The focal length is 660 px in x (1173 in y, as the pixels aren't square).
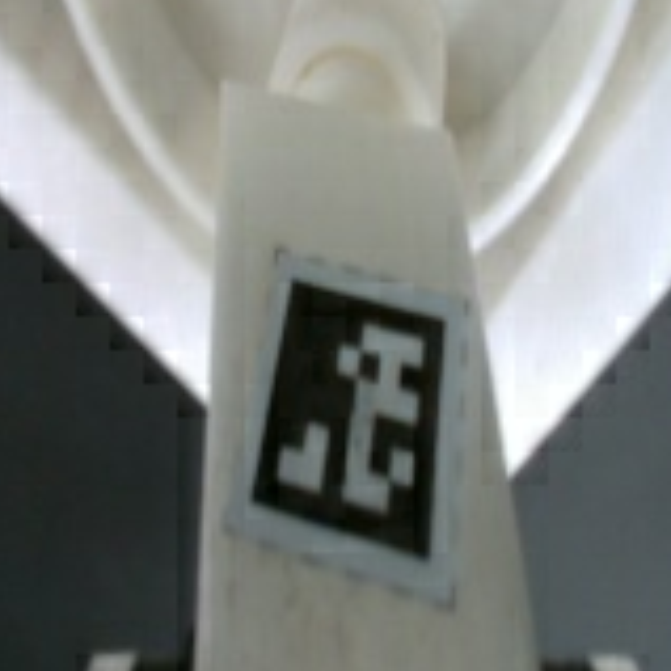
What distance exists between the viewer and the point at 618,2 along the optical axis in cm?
10.0

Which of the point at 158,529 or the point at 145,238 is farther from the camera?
the point at 158,529

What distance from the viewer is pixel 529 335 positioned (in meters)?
0.125

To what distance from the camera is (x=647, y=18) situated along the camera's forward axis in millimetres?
105

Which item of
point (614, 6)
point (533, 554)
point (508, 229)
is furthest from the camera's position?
point (533, 554)

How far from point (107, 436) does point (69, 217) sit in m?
0.079

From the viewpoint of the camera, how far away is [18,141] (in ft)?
0.432

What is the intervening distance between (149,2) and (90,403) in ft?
0.308

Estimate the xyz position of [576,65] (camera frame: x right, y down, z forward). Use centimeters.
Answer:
(3.9, -2.5, 10.9)

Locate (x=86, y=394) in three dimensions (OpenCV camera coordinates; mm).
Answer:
(-76, 10, 202)

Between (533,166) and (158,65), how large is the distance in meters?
0.071

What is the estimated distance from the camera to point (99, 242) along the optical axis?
0.452 ft

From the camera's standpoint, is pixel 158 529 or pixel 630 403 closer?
pixel 630 403

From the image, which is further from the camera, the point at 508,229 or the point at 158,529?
the point at 158,529

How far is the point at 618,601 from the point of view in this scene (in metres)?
0.193

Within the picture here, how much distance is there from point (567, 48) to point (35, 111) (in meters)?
0.098

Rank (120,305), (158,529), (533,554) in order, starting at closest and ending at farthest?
(120,305) → (533,554) → (158,529)

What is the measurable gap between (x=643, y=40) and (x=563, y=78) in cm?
1.2

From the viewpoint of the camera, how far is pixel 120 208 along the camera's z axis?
0.134 metres

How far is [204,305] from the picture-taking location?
139 mm

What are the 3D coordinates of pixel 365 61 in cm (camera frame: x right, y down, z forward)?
(0.5, -2.6, 11.4)

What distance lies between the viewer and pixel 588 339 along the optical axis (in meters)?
0.123
